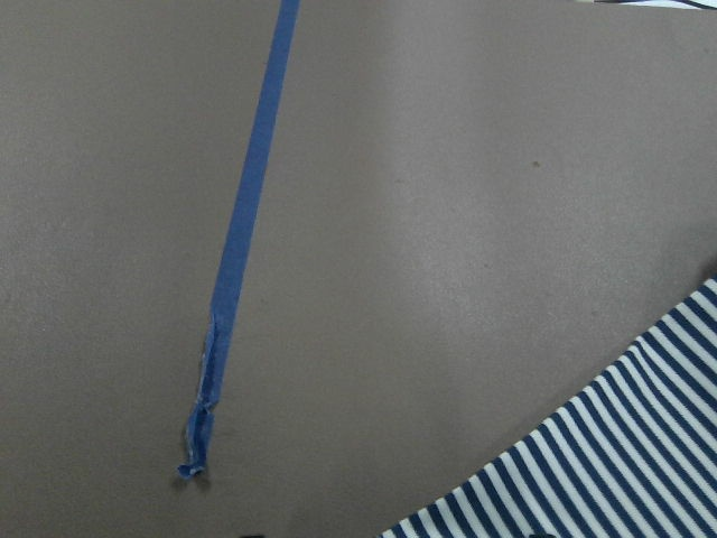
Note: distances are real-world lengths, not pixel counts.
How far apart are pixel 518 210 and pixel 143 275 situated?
15.1cm

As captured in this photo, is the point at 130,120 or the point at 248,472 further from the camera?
the point at 130,120

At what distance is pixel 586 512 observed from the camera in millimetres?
158

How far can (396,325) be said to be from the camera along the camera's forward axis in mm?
189

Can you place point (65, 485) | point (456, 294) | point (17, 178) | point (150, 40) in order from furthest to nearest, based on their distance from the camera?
point (150, 40) → point (17, 178) → point (456, 294) → point (65, 485)

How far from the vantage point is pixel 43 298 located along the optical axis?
7.62 inches

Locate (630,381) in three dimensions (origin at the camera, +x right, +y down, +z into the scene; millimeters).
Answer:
(93, 37, 178)

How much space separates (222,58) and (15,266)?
0.134 m

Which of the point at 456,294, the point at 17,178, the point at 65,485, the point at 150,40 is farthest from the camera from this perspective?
the point at 150,40

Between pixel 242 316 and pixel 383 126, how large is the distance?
0.109 metres

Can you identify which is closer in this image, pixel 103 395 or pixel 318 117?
pixel 103 395

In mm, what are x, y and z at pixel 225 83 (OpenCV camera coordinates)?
(-64, -90, 249)

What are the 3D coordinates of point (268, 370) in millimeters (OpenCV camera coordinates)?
(-31, 34, 181)

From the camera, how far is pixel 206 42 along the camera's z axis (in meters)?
0.263

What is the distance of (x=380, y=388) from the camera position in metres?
0.178

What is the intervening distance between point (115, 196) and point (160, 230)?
2.7 centimetres

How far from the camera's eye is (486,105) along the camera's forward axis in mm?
243

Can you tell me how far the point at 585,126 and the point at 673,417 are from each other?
0.132 m

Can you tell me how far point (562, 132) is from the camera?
23.6 cm

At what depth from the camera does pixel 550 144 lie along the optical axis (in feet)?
0.762

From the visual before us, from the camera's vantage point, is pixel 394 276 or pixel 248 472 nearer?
pixel 248 472

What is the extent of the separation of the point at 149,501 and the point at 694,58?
0.310 metres

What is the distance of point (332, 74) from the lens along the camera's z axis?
9.93 inches
